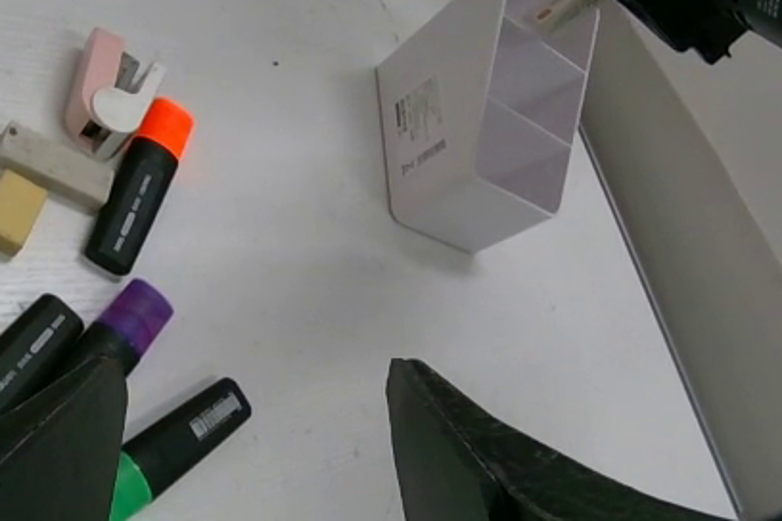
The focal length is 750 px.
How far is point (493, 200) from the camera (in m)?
0.486
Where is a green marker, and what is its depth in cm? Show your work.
Position in the image: (173, 443)
Opposite edges: (148, 427), (185, 472)
Apparent span = √((185 − 148)² + (472 − 427)²) = 58 px
Physical span ≈ 2.6 cm
Depth = focal length × physical span / apparent span = 750 × 2.6 / 58 = 33.6 cm
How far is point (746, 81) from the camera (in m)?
0.703
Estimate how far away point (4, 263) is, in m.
0.328
